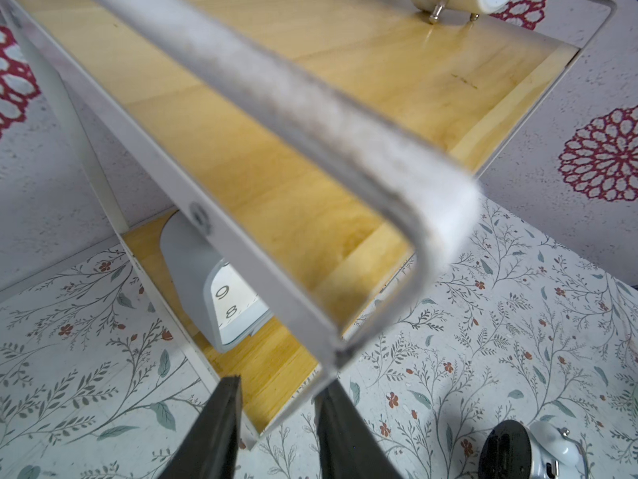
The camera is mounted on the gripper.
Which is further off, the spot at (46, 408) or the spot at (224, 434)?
Of the spot at (46, 408) and the spot at (224, 434), the more distant from the viewpoint is the spot at (46, 408).
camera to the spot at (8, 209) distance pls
The z-distance from the camera to the spot at (8, 209) is 28.5 cm.
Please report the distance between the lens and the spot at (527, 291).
The camera is separated from the spot at (527, 291) by 54.0 cm.
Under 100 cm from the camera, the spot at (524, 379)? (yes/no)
yes
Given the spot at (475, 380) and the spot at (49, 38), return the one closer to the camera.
Between the spot at (49, 38) and the spot at (475, 380), the nearer to the camera turns out to be the spot at (49, 38).
